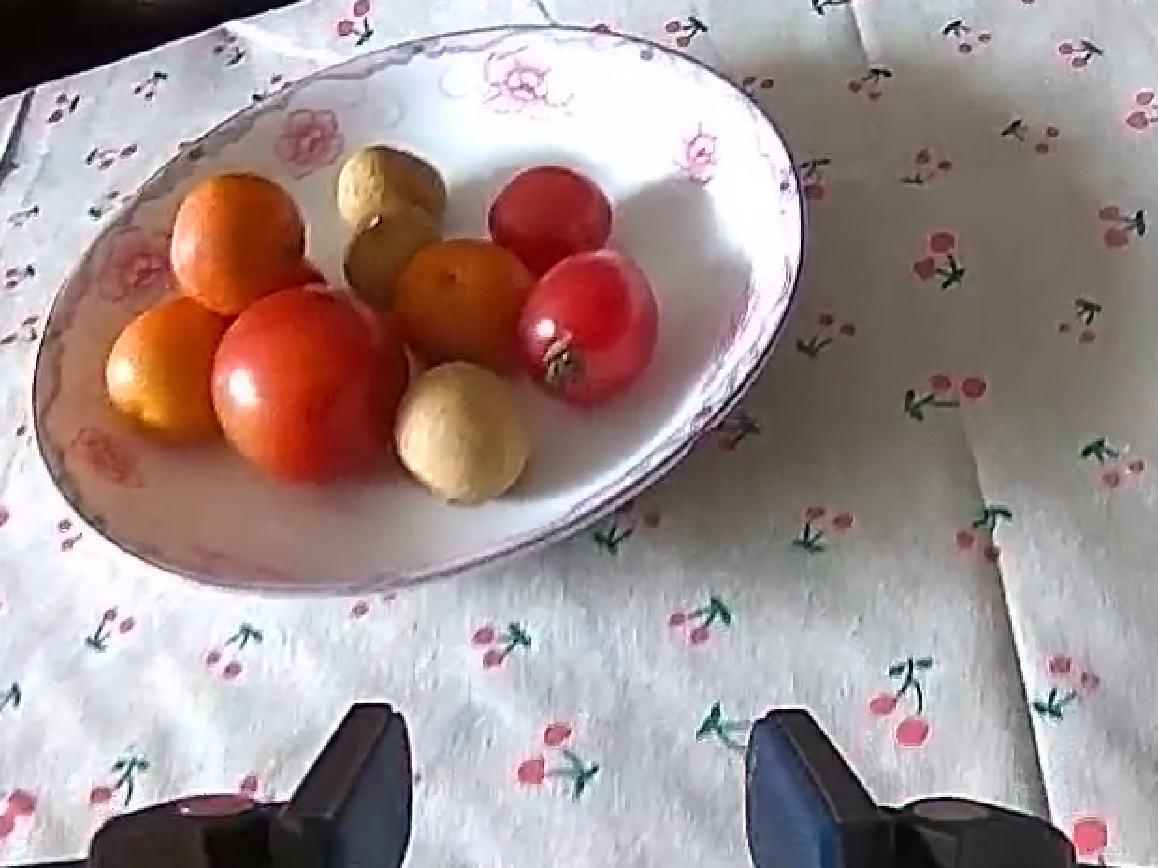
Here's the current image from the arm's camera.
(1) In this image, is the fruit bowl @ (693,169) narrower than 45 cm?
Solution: Yes.
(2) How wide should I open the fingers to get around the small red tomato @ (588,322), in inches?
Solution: About 1.1 in.
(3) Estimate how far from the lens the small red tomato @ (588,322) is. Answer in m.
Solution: Looks like 0.291 m.
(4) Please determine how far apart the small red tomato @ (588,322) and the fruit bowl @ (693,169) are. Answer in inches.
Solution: Around 2.6 in, point to point.
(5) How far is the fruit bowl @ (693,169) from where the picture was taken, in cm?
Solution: The depth is 33.6 cm.
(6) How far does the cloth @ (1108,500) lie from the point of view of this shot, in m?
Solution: Roughly 0.267 m.
